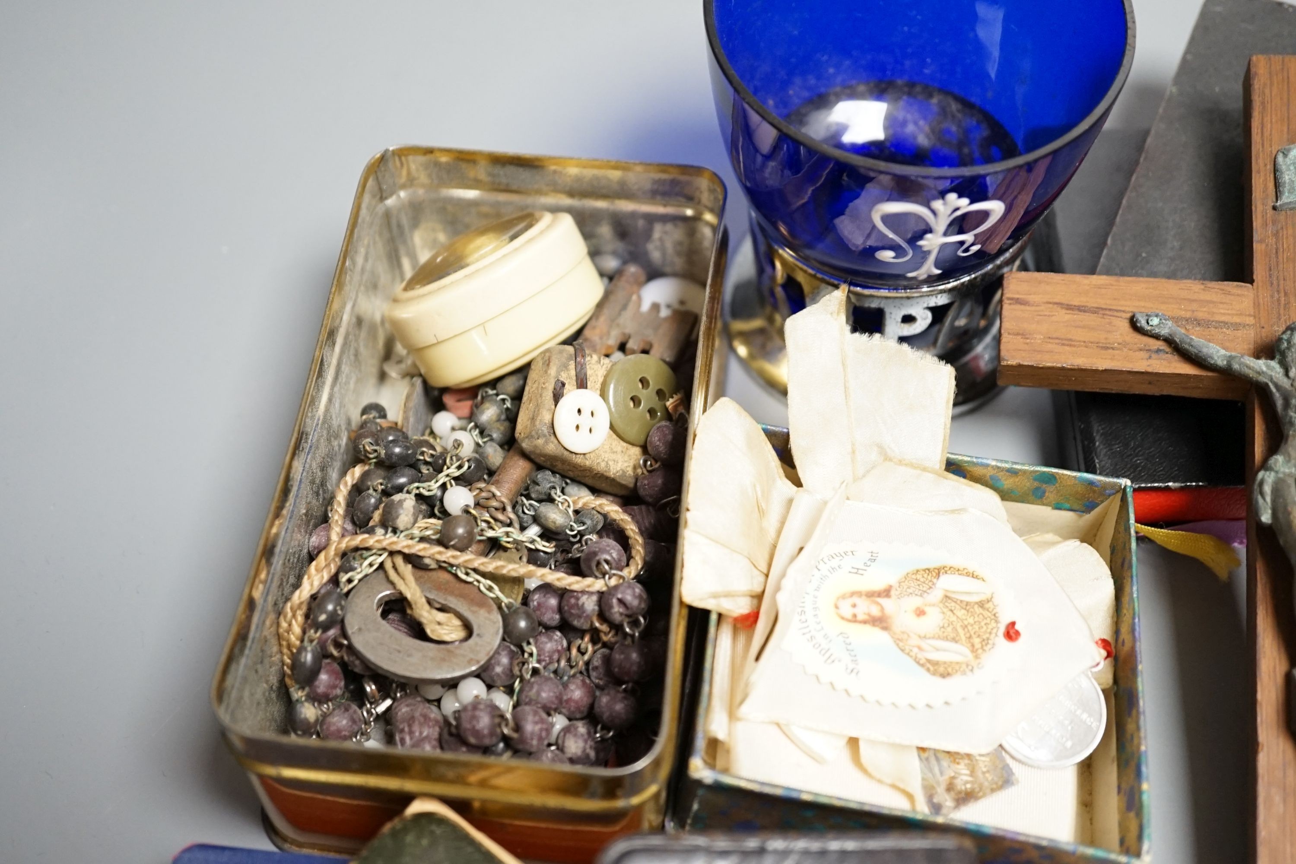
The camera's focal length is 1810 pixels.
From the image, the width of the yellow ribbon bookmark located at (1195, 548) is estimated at 0.2 inches.
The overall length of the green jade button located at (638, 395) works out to 0.8 inches.
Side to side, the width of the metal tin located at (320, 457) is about 3.5 inches.
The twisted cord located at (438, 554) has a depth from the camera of 14.2 inches.
